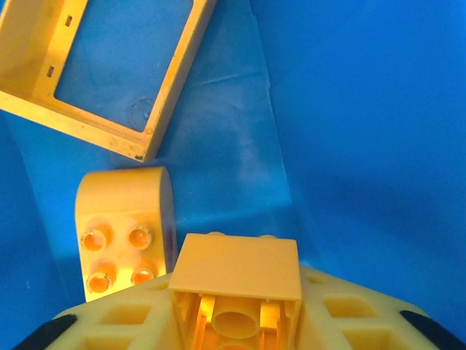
Prompt: does the gripper's pointing line pass within 3 cm of the rounded orange brick at <124, 233>
Answer yes or no.
Response: no

Prompt: depth from camera for the rounded orange brick at <124, 233>
Answer in centimetres.
Response: Its depth is about 10.7 cm.

